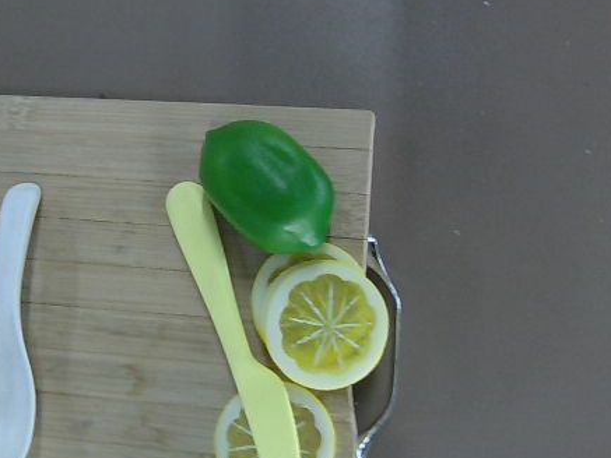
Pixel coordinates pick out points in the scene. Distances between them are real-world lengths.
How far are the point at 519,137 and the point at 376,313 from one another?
0.119 m

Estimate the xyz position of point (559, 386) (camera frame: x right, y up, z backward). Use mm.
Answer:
(125, -77, -320)

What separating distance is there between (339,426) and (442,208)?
4.77 inches

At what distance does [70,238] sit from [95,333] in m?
0.051

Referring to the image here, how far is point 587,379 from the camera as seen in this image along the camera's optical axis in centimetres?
31.9

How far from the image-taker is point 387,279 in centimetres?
32.6

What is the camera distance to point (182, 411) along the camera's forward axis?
1.049ft

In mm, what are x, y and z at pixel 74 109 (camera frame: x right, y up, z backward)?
(-122, 63, -342)

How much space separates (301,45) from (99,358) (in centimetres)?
19.5

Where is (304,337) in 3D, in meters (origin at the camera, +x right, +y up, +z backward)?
(-0.001, -0.051, -0.303)

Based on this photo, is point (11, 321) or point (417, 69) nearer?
point (11, 321)

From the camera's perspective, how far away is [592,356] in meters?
0.320

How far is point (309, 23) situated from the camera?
0.349 metres

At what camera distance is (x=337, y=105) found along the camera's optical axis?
34.3cm

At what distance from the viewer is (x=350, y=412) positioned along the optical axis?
314 millimetres

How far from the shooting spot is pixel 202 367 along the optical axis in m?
0.321

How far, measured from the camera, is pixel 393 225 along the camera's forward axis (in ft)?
1.095

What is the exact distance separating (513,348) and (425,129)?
0.392 feet

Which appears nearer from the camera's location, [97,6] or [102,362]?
[102,362]

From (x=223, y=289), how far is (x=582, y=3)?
0.233m
